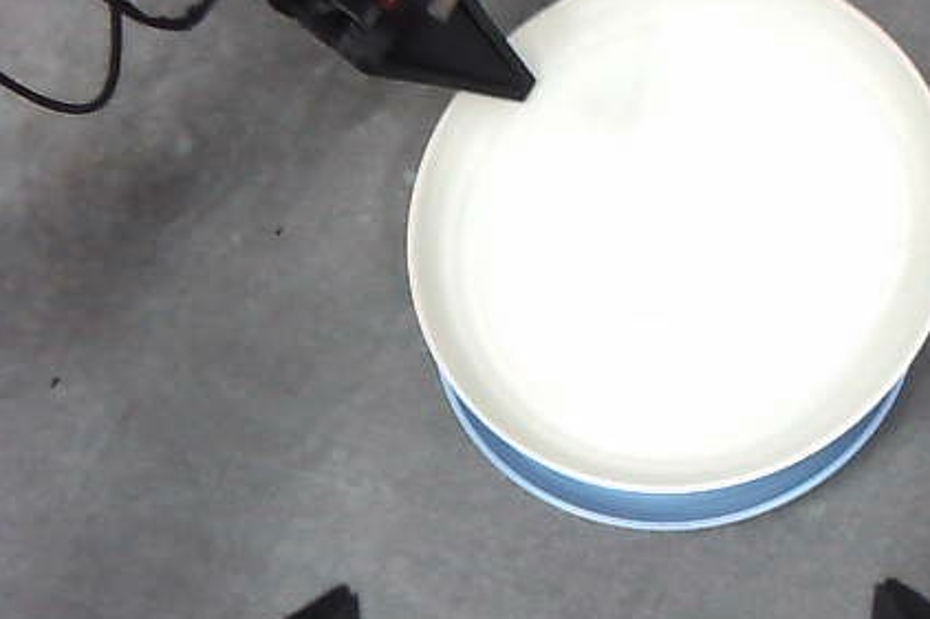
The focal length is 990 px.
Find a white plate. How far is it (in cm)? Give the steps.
Pixel: (682, 258)
Edge pixels: (500, 433), (873, 22)
Apparent size = √((873 − 500)² + (433 − 22)²) = 555 px
Physical size ≈ 20.9 cm
Distance from the camera = focal length × physical size / apparent size = 990 × 20.9 / 555 = 37.3 cm
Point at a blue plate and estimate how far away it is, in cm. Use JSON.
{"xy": [688, 512], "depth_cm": 37.9}
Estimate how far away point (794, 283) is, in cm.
38.5
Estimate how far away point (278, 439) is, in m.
0.43
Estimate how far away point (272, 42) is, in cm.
52.4
